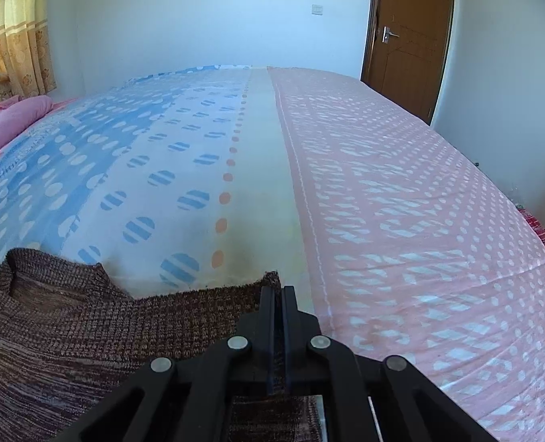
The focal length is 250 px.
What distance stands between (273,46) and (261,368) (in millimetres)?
2098

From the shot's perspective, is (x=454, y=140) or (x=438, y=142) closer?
(x=438, y=142)

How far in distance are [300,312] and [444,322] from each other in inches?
4.68

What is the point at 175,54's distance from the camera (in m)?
1.544

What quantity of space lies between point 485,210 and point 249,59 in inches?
77.55

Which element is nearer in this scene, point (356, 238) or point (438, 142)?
point (356, 238)

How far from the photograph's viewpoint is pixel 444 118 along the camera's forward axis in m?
1.877

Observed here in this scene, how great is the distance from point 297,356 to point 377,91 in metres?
2.318

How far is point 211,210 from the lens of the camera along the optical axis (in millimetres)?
209

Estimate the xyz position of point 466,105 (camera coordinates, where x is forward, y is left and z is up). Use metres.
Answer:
(1.552, -1.772, 1.091)

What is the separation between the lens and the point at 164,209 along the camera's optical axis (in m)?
0.207

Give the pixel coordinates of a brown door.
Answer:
(408,34)

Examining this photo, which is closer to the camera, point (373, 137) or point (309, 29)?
point (373, 137)

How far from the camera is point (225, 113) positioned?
403 millimetres

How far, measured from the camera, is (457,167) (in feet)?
1.036

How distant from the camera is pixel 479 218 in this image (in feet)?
0.716

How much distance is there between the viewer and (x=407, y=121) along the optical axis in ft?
1.517

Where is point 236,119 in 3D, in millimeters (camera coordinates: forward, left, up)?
(379, 59, 168)
